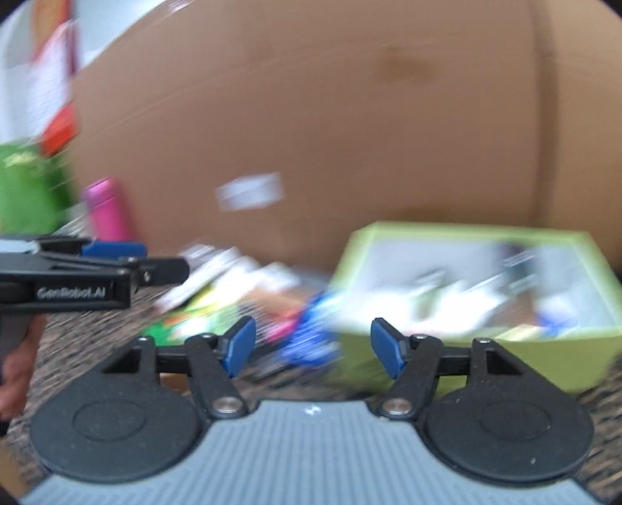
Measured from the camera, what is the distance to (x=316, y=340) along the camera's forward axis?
0.284 metres

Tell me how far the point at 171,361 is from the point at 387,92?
29.4 centimetres

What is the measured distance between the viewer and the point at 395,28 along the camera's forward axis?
216mm

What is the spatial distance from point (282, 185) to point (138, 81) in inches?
11.76

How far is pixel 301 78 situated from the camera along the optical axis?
10.86 inches

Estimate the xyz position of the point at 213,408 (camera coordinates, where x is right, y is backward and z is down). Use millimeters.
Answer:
(-21, -54, 35)

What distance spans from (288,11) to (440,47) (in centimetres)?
16.6

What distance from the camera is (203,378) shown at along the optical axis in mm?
65

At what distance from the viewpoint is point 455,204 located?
296 mm

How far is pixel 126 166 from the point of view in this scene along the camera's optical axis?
1.411ft

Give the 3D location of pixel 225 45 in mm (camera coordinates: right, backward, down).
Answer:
(-104, -274, -249)

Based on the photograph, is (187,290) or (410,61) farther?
(187,290)

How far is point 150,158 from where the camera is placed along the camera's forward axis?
402mm

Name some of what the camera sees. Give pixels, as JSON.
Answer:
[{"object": "green pack", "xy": [27, 187]}]

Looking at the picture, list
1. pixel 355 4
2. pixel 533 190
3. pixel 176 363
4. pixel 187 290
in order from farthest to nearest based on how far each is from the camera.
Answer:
pixel 187 290
pixel 533 190
pixel 355 4
pixel 176 363

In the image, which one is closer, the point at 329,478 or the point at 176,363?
the point at 329,478

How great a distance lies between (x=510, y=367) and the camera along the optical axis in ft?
0.213

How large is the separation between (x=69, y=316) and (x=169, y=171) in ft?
1.126
